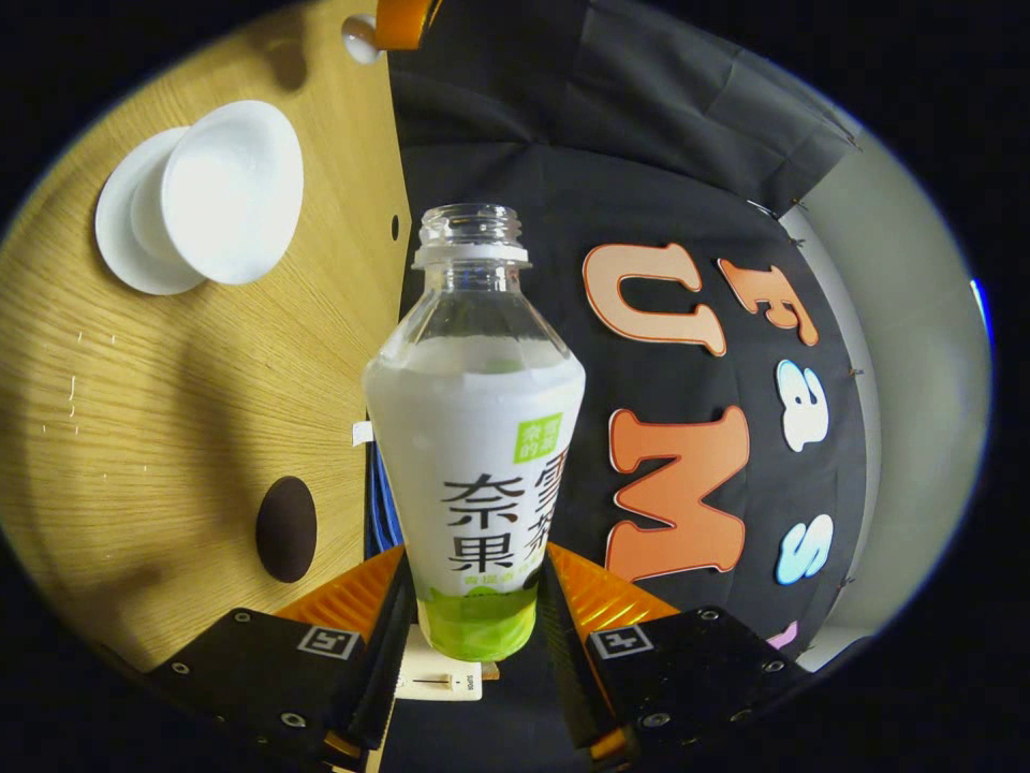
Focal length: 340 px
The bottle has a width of 2.0 inches.
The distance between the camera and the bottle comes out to 2.8 inches.
